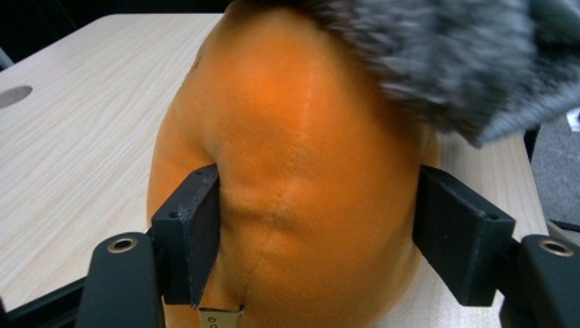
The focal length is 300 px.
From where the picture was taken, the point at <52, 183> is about 23 cm away.
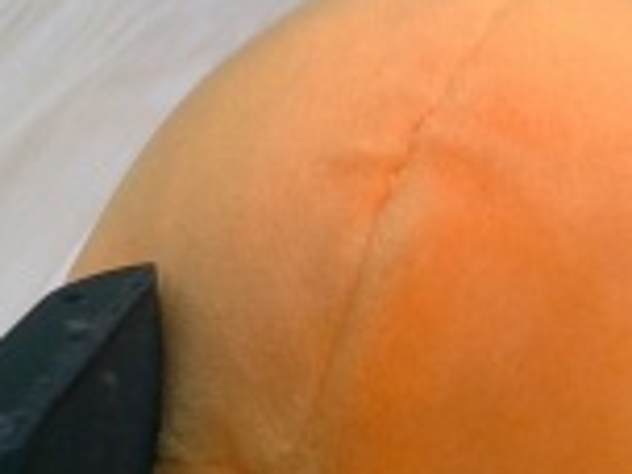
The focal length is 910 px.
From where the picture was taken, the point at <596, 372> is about 8 cm away.
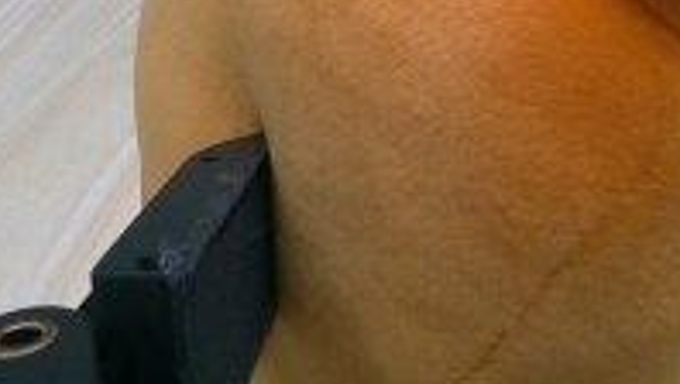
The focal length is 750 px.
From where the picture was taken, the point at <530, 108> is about 7 cm away.
